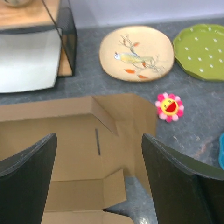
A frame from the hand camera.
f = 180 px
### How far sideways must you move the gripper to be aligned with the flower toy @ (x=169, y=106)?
right by 155 mm

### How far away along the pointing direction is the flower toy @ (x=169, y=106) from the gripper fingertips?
192 mm

